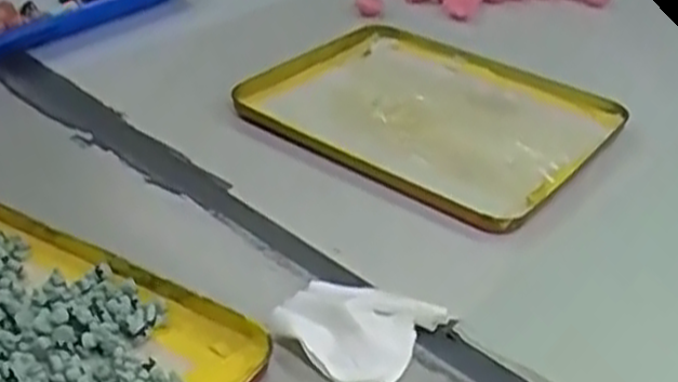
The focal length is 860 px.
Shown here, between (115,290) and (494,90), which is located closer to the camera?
(115,290)

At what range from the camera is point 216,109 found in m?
0.798

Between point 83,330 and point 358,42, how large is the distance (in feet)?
1.290

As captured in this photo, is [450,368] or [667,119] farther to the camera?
[667,119]

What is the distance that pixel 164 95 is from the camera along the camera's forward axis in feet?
2.362

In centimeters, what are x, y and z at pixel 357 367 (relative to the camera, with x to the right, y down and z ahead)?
(0.9, 8.8, 43.0)

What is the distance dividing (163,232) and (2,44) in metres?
0.240

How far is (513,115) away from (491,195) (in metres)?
0.109

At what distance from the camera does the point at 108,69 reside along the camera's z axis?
0.755m

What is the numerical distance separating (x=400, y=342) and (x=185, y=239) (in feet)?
0.591

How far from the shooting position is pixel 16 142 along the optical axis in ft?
2.418

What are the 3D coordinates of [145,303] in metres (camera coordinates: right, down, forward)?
(-0.102, 0.059, 0.450)

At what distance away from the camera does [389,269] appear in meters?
0.514

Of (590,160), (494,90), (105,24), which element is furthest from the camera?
(105,24)

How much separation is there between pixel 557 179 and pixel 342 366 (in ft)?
0.775

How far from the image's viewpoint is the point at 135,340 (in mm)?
433

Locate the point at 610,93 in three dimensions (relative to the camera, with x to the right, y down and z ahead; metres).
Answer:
(0.214, -0.077, 0.680)

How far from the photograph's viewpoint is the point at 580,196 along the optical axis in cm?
57.8

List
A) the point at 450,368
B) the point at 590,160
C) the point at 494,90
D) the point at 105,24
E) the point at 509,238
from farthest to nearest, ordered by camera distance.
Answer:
the point at 105,24 > the point at 494,90 > the point at 590,160 > the point at 509,238 > the point at 450,368

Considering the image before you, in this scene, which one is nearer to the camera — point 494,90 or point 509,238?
point 509,238

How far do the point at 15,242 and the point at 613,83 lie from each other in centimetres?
46.9

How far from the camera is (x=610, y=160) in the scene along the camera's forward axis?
24.07 inches

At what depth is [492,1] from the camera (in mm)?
847
